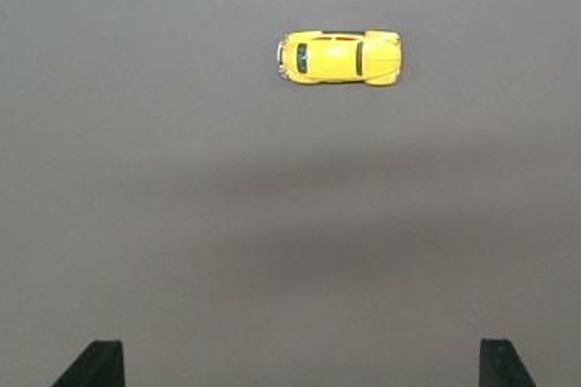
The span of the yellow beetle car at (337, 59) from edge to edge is 4cm.
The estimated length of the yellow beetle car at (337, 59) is 11cm.
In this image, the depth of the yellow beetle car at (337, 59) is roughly 52cm.
